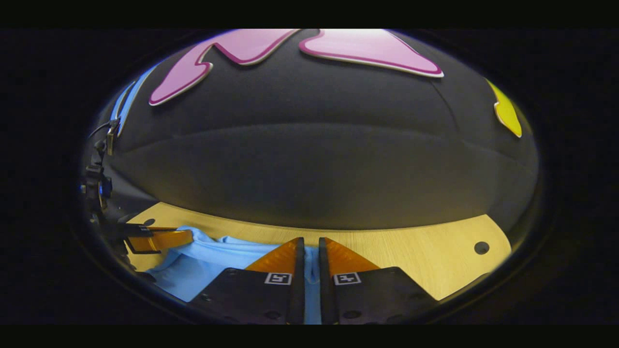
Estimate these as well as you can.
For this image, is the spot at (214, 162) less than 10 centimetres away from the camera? No.
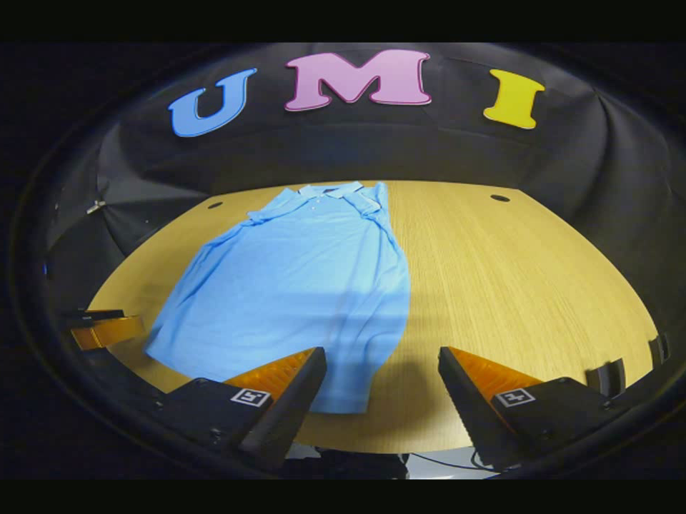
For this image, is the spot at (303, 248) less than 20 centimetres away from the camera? No.
